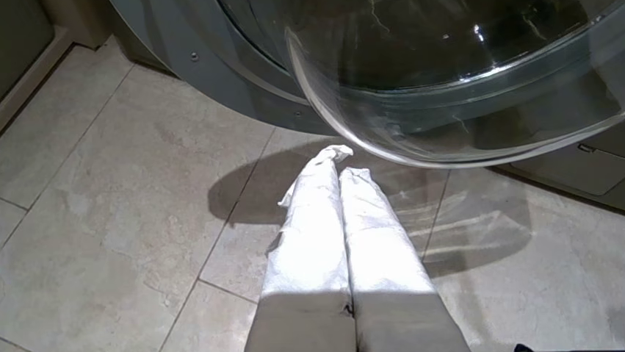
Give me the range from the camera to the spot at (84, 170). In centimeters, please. About 91 centimeters from the camera.
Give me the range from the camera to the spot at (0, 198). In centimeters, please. About 88 centimeters from the camera.
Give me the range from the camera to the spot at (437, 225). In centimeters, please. About 84 centimeters from the camera.
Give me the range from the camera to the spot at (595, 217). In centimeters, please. About 85 centimeters from the camera.
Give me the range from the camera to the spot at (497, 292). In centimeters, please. About 78 centimeters from the camera.
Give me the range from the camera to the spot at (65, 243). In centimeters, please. About 84 centimeters from the camera.
